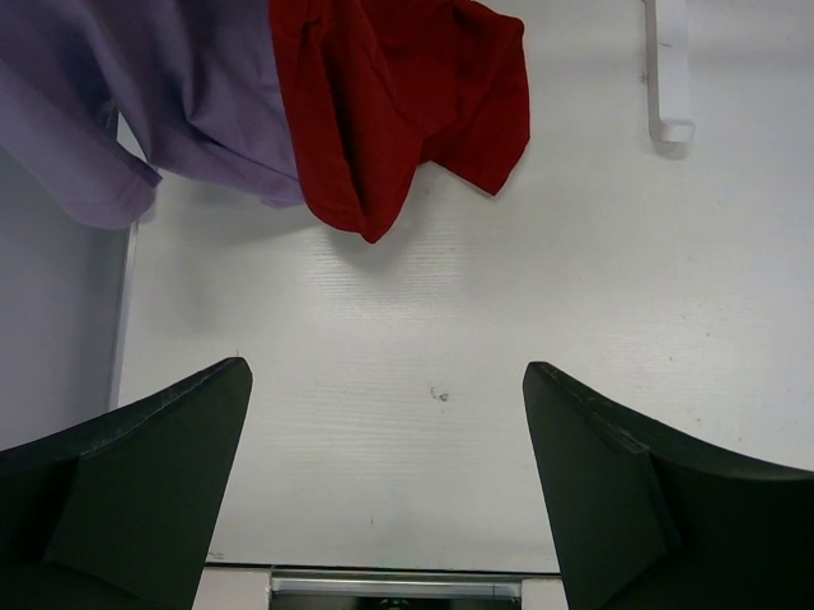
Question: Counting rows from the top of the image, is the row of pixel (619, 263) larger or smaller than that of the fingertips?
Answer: Smaller.

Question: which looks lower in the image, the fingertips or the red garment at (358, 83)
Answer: The fingertips.

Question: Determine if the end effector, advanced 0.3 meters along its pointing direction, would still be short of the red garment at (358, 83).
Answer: Nope.

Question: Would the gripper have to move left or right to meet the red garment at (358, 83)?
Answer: Left.

